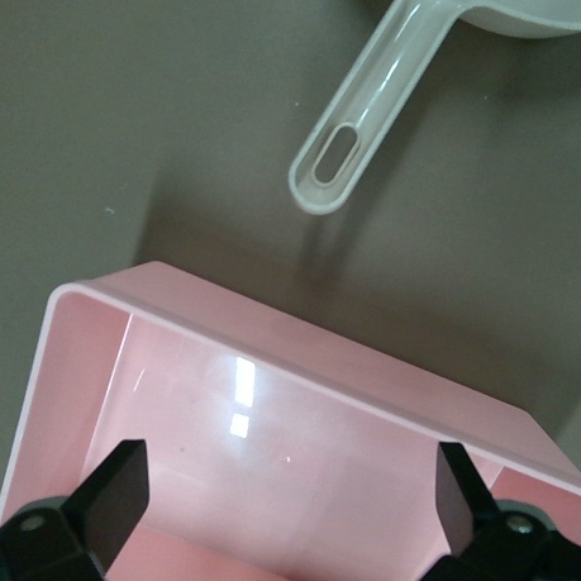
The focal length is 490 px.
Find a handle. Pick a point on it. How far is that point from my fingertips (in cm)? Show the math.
Where the fingertips would meet: pixel (292, 470), depth ≈ 16.4 cm
Handle: pixel (410, 39), depth ≈ 23.4 cm
Ahead = object depth − fingertip depth = 23.4 − 16.4 = 7.0 cm
Right of the fingertips ≈ 5.2 cm
Down from the fingertips ≈ -18.0 cm
Distance = √(ahead² + right² + down²) = √(7.0² + 5.2² + (-18.0)²) = 20.0 cm
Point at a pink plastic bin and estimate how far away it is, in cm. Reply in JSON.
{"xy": [291, 437], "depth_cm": 37.2}
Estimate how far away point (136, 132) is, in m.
0.321
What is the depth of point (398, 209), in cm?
32.5
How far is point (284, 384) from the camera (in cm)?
36.0
